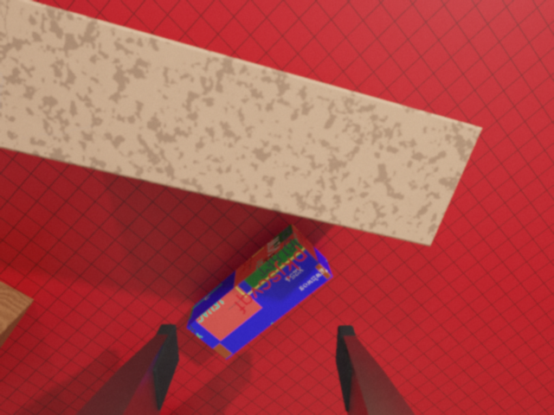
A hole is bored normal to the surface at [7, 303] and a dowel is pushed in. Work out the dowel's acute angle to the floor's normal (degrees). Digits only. 90
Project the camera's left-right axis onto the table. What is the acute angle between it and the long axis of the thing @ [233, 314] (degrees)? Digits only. 42
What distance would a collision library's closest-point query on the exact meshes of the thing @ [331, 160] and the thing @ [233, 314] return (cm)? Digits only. 3.0
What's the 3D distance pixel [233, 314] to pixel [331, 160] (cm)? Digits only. 11.5
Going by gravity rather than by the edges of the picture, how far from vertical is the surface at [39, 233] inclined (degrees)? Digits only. 90
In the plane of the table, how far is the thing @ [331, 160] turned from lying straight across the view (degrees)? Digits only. 15
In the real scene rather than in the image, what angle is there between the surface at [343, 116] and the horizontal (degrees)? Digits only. 0
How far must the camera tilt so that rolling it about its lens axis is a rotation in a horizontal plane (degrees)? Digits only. 20
